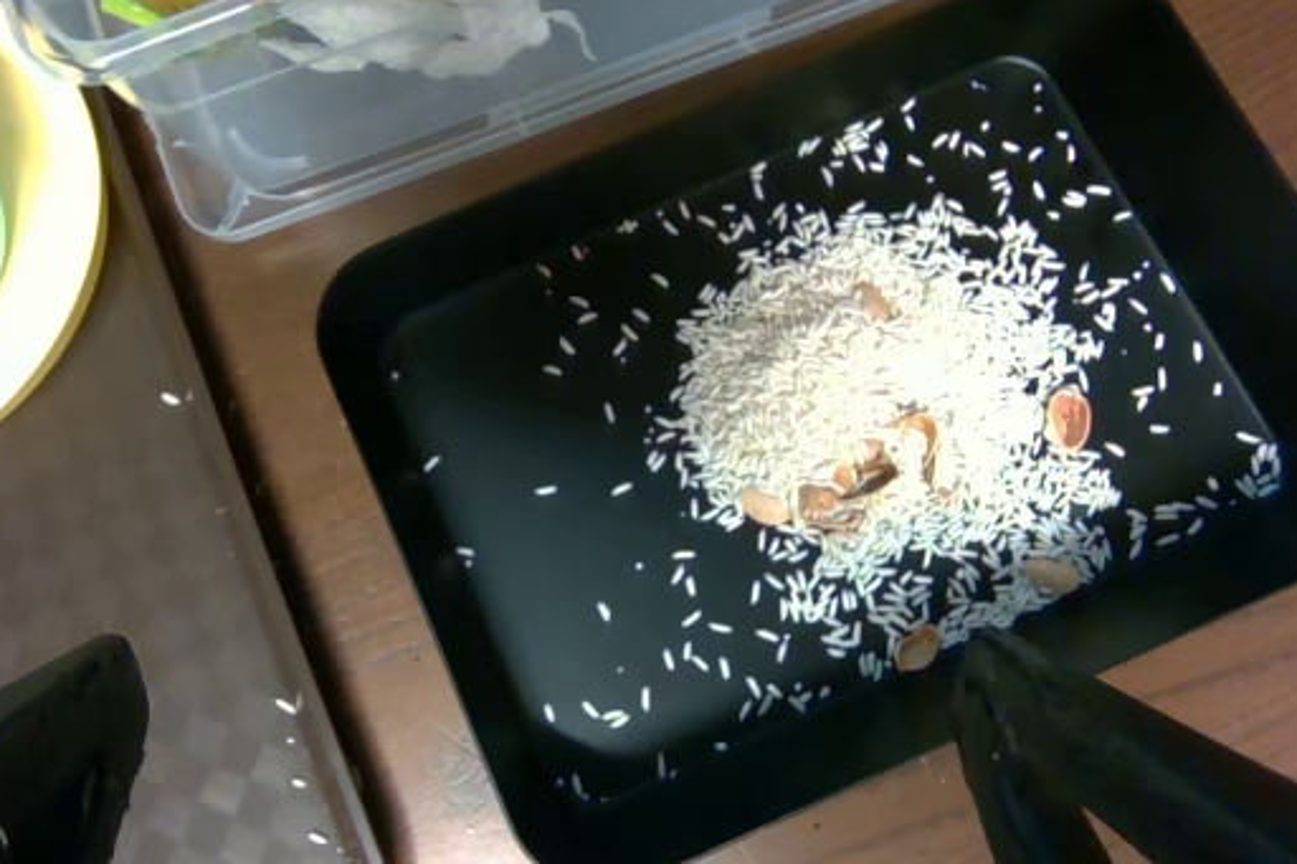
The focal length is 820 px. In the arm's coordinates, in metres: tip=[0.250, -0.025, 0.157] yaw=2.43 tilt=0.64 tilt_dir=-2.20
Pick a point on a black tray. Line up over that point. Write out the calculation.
Black tray: pixel (434, 315)
Spot straight below the gripper: (564, 628)
Error right in the picture ≈ -0.043 m
Error up in the picture ≈ 0.100 m
Picture right, in the arm's axes = (cos(yaw), sin(yaw)) = (cos(2.43), sin(2.43)) = (-0.757, 0.653)
Picture up, in the arm's axes = (-sin(yaw), cos(yaw)) = (-0.653, -0.757)
Move = error right × picture right + error up × picture up = -0.043 × (-0.757, 0.653) + 0.100 × (-0.653, -0.757) = (-0.033, -0.104) m
New position = tip + move = (0.250, -0.025) + (-0.033, -0.104) = (0.217, -0.129) m
Length of the move = √((-0.033)² + (-0.104)²) = 0.109 m
Lined up already (within 0.02 m)? 0.109 ≥ 0.02, so no
